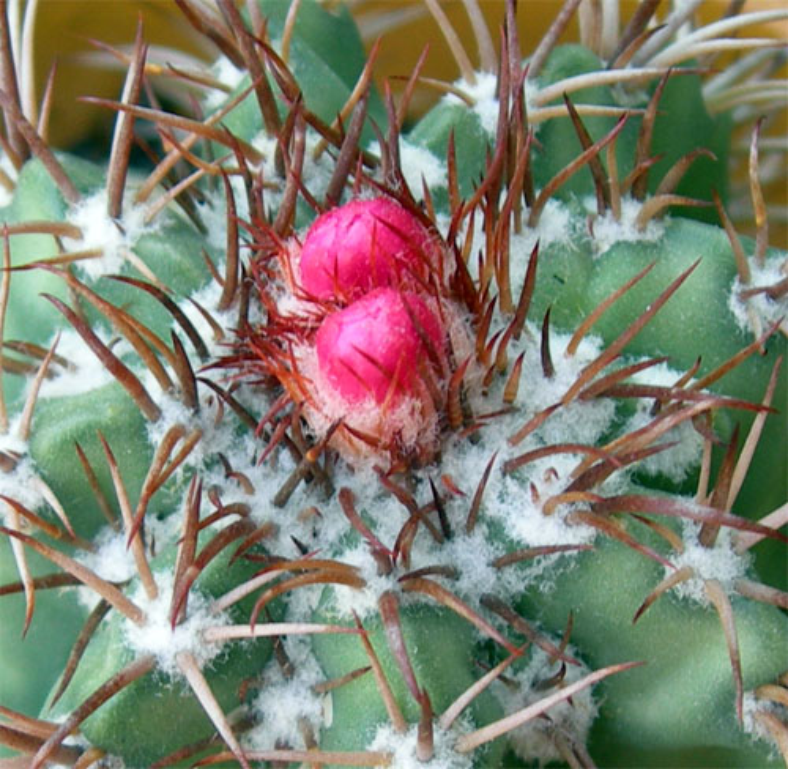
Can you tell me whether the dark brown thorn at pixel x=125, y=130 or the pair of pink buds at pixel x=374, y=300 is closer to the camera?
the pair of pink buds

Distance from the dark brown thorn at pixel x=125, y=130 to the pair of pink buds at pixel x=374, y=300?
40 millimetres

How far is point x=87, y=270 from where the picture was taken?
174 millimetres

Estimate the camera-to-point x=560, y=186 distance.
180 millimetres

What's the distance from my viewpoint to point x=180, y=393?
162 millimetres

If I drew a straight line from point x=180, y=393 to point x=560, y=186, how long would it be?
50 millimetres

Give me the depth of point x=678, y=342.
168 millimetres

